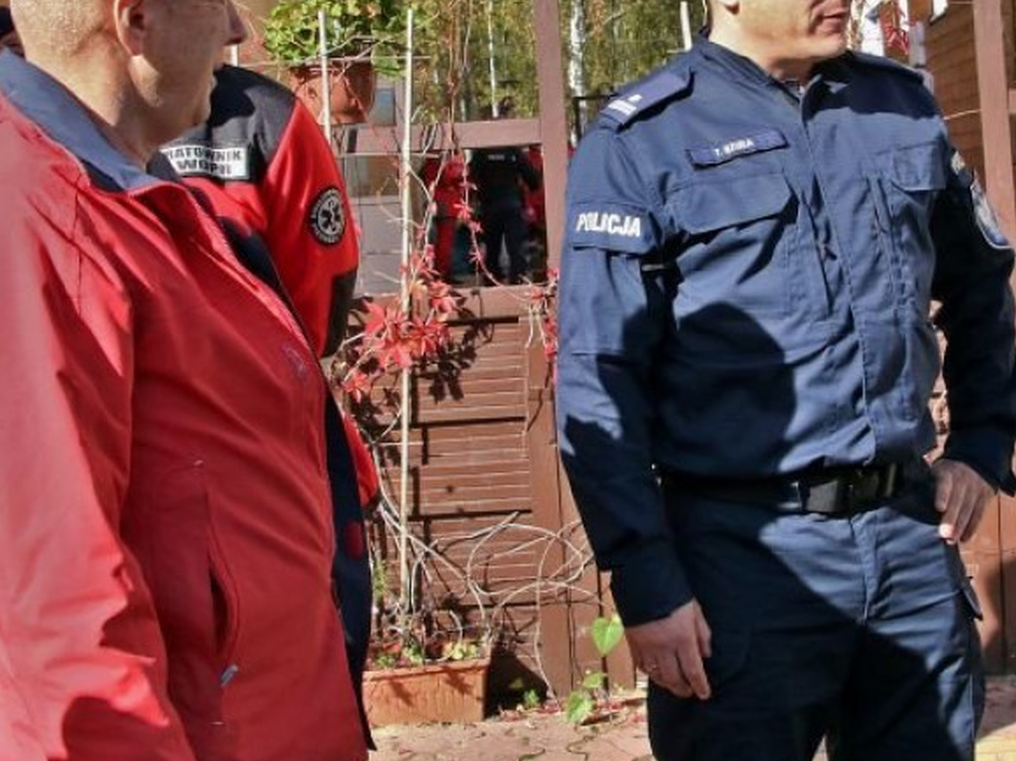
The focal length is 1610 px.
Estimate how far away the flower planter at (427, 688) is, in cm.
412.1
